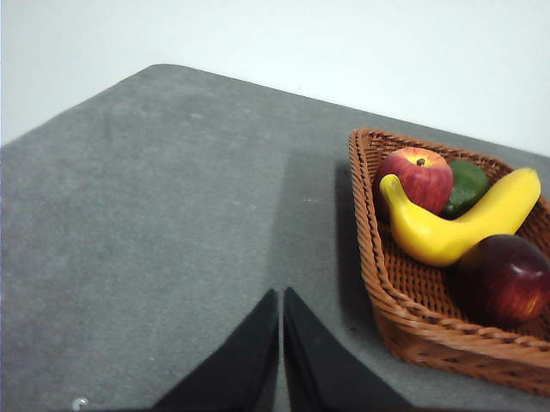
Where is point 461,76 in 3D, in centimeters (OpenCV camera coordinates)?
(30.3, -21.9, 66.2)

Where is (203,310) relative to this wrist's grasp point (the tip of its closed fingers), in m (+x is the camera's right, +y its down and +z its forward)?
(-0.053, 0.040, 0.137)

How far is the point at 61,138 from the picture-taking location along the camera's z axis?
402 mm

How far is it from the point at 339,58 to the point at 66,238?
53.1 cm

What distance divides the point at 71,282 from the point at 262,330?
0.210m

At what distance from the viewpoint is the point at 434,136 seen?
0.674 metres

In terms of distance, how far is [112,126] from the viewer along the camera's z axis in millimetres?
448

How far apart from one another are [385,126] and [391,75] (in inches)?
3.52

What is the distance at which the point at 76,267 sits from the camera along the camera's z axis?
0.878 feet

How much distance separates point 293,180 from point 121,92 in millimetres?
284

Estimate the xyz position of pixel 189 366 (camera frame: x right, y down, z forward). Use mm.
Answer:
(-53, 92, 225)

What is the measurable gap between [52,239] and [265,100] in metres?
0.431

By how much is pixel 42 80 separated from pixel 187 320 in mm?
675

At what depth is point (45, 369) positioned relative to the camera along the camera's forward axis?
0.206 metres

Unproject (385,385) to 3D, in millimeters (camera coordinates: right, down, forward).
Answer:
(19, 33, 71)

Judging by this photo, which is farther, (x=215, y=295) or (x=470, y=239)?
(x=470, y=239)

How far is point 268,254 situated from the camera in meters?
0.322

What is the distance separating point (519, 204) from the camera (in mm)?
353

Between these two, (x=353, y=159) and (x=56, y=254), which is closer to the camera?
(x=56, y=254)

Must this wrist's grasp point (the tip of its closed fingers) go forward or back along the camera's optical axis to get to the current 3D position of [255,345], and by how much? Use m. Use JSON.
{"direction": "back", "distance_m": 0.036}

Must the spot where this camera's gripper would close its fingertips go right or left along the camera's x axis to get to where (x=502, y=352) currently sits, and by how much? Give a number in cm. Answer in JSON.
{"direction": "right", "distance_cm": 11.7}

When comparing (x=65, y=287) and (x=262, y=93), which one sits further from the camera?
(x=262, y=93)

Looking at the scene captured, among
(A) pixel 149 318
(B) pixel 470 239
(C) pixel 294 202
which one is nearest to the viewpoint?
(A) pixel 149 318

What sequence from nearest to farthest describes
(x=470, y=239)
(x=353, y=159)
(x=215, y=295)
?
1. (x=215, y=295)
2. (x=470, y=239)
3. (x=353, y=159)

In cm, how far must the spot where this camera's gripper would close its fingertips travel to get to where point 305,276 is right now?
18.9

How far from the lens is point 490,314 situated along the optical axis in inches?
10.80

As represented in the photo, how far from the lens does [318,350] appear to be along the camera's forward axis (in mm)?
85
